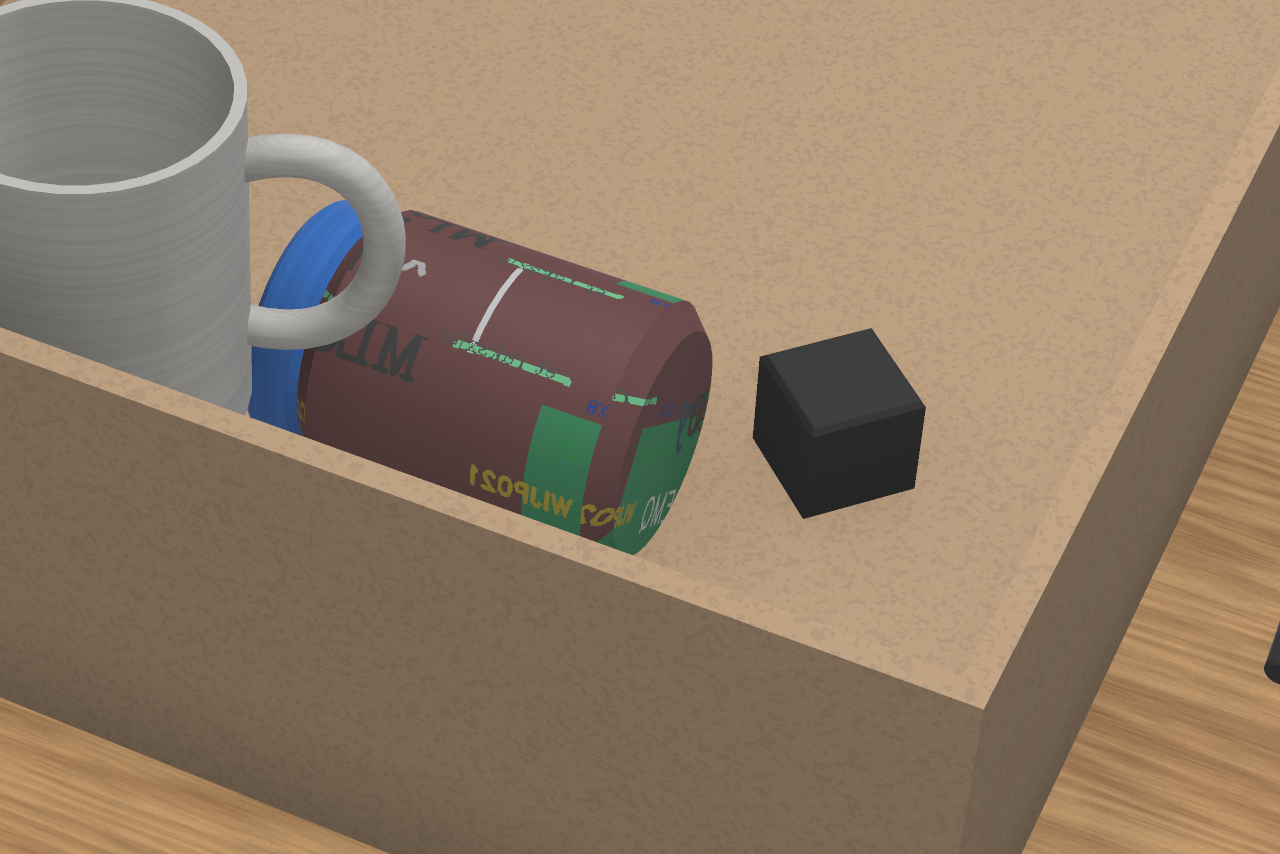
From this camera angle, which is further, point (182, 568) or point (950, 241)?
point (950, 241)

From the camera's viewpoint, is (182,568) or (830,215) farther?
(830,215)

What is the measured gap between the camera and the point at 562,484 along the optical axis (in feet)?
2.373

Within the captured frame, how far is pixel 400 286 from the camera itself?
2.422 ft

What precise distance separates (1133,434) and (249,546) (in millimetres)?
193

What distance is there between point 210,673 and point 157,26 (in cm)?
15.2

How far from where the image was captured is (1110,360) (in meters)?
0.831

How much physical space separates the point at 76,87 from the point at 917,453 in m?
0.232

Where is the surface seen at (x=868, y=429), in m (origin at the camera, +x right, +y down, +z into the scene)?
(0.058, 0.001, 0.767)

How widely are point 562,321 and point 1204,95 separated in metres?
0.279

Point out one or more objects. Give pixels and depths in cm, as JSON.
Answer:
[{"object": "block", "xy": [838, 422], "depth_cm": 76.3}, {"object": "mug", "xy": [171, 228], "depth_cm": 67.1}]

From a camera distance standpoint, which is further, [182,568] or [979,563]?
[979,563]

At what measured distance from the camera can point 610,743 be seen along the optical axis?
0.641 metres

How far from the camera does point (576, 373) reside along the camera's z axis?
0.722 metres

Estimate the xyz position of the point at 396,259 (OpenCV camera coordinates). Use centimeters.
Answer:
(-5.7, -3.9, 71.1)

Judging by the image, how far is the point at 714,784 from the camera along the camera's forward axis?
2.081 feet

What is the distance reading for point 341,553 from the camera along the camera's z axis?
0.639 m

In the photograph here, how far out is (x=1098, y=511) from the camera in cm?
64.4
